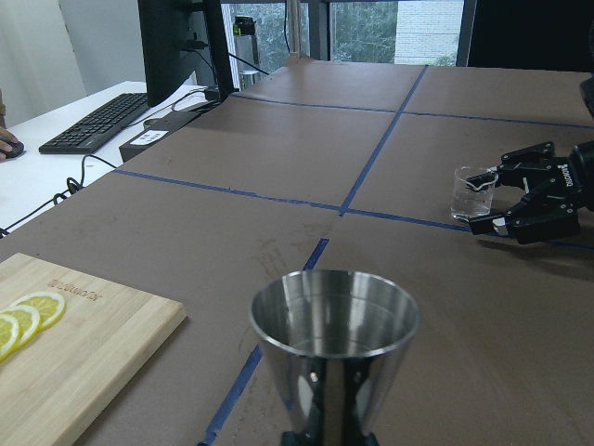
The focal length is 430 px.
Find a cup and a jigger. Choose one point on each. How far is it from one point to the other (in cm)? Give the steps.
Cup: at (473, 197), depth ≈ 52.1 cm
Jigger: at (335, 330), depth ≈ 20.5 cm
Gap across the image ≈ 21.2 cm
Depth gap = 52.1 - 20.5 = 31.6 cm
Distance = sqrt(gap across the image^2 + depth gap^2) = sqrt(21.2^2 + 31.6^2) = 38.1 cm
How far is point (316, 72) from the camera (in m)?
1.191
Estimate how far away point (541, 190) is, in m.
0.452
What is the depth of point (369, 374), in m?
0.184
